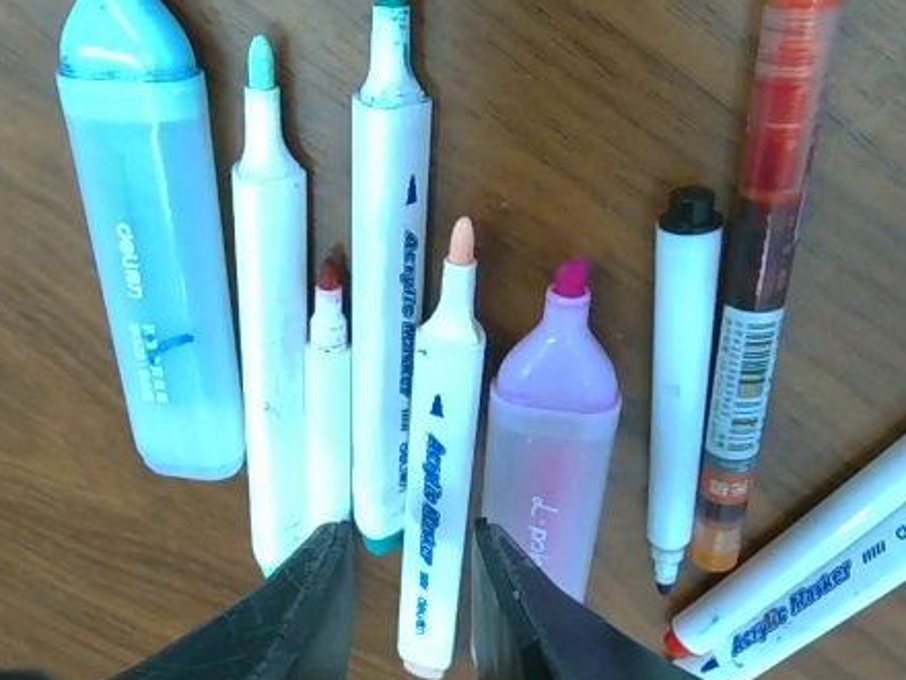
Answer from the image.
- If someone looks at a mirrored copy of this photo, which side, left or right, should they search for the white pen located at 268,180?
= right
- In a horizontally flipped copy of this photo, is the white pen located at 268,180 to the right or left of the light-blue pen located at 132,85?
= left
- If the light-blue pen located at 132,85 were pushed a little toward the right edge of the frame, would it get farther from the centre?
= no
